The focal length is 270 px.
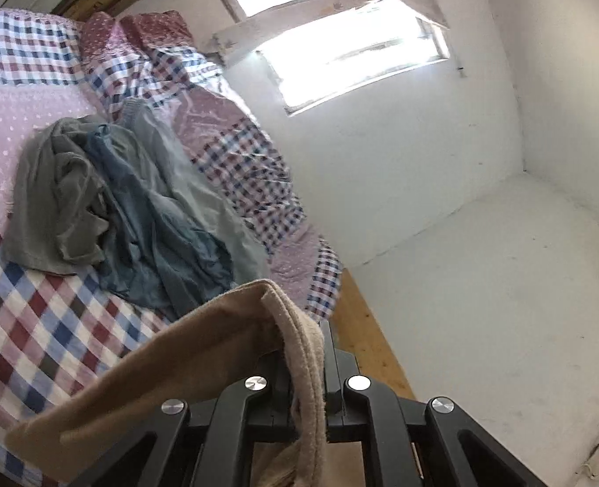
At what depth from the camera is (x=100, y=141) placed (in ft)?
1.085

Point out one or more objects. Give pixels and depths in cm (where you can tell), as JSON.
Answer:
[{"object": "window", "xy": [345, 42]}, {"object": "rumpled checked quilt", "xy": [244, 161], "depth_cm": 97.3}, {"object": "beige fleece garment", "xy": [204, 351], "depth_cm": 10.3}]

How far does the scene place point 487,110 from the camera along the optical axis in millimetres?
1505

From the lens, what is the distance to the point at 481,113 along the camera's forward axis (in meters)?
1.513

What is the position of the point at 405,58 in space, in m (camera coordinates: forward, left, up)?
(1.358, -0.672, 1.213)

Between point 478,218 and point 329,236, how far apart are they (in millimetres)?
1186

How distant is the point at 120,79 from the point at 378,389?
0.822 m

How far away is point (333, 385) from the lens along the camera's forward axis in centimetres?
7.8

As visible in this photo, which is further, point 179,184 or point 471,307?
point 471,307

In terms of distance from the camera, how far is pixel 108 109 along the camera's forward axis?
1.682 feet

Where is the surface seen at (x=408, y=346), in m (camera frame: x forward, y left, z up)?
(1.327, -0.602, -0.558)

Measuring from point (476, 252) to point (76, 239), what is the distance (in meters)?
1.963

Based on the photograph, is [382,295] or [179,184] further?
[382,295]

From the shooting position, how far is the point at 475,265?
1477 mm

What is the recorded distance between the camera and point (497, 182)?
6.108ft

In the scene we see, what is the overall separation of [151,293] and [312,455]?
0.463 metres

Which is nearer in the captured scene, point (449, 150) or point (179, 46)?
point (179, 46)

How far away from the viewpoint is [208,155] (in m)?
0.856
